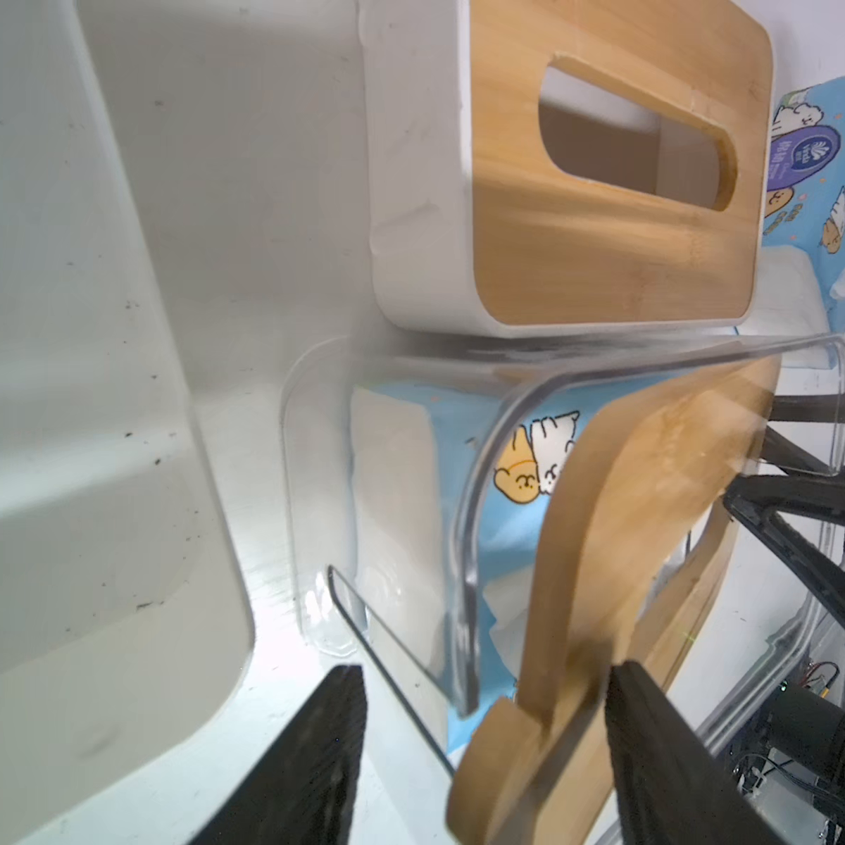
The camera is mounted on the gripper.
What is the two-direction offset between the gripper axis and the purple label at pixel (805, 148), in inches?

Right by 7.6 in, up by 3.7 in.

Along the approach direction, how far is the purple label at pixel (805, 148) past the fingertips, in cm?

About 26.3 cm.

